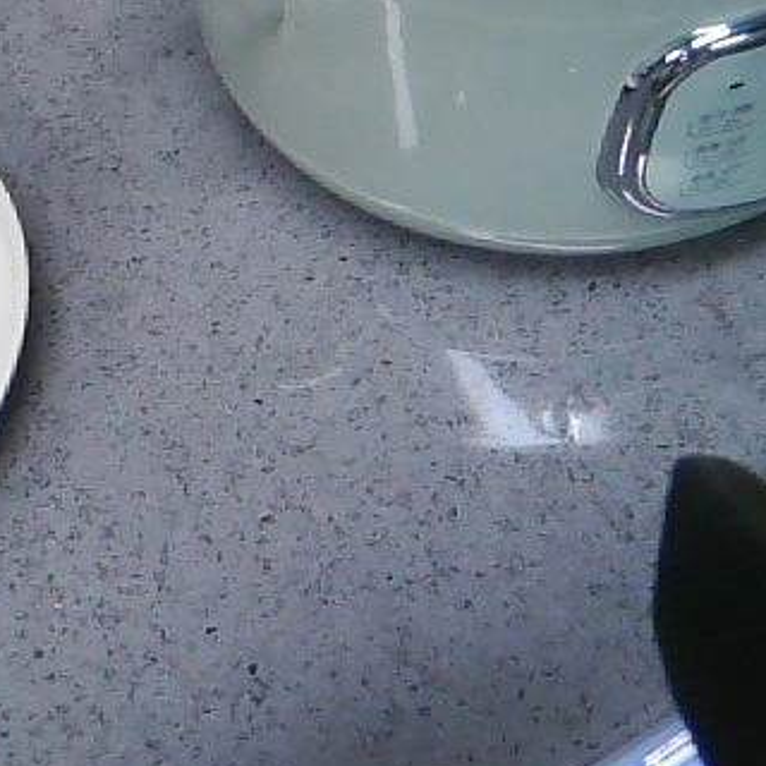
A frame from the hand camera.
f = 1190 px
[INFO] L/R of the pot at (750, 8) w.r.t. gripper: Right
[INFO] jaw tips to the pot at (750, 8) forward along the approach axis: 173 millimetres
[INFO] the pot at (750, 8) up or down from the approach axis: Up
